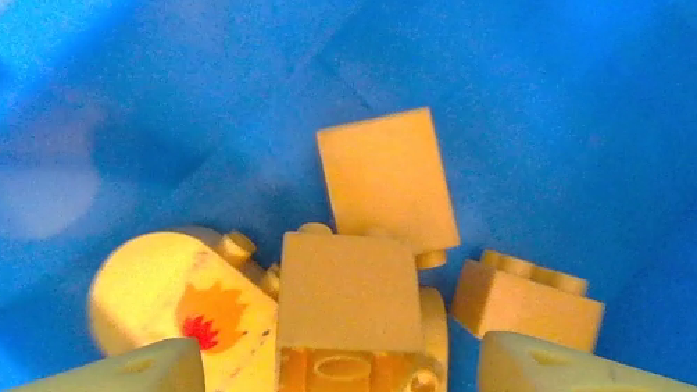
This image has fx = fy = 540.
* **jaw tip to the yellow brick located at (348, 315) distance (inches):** 1
